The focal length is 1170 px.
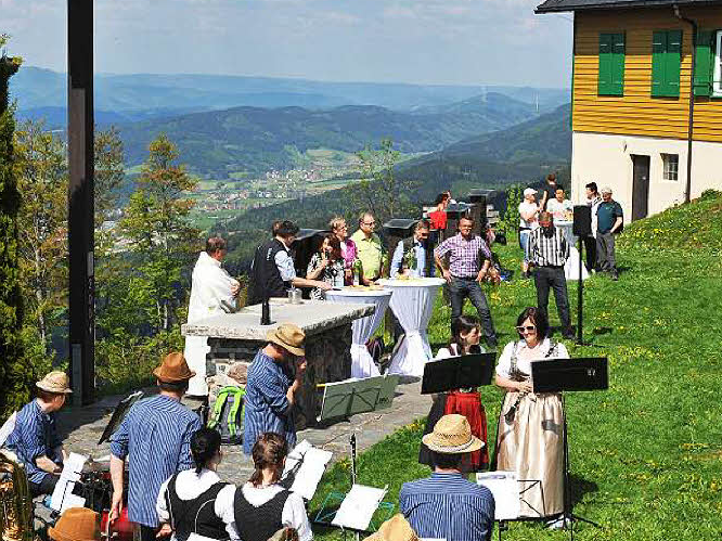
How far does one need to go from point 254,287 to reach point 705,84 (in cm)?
2081

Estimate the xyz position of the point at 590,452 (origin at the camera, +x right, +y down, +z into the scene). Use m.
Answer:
(2.38, 1.89, 12.15)

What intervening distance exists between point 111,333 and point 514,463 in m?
50.3

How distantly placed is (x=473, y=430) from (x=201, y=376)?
4.60 meters

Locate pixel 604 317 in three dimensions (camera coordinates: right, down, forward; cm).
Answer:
(386, 74, 1853)

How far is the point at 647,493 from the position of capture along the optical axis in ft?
36.0

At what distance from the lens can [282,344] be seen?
9424 mm

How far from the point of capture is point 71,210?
14151 mm

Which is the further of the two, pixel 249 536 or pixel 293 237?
pixel 293 237

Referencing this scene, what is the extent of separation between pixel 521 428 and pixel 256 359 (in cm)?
240

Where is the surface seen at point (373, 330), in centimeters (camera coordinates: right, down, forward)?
(17, 78, 1545)

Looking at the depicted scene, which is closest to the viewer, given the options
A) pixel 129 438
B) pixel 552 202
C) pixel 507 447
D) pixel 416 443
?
pixel 129 438

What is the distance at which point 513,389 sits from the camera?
10177 mm

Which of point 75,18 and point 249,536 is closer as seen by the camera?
point 249,536

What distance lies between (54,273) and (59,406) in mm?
46363

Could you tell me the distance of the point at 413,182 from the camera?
200 feet

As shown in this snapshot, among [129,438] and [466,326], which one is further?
[466,326]

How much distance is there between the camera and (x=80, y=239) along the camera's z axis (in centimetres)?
1435

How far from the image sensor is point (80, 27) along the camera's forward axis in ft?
46.6

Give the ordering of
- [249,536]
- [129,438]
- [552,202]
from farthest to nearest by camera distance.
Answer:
[552,202], [129,438], [249,536]

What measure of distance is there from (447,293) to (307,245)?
2225 millimetres

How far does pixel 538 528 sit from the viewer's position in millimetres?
10300

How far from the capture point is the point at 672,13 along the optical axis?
32298mm
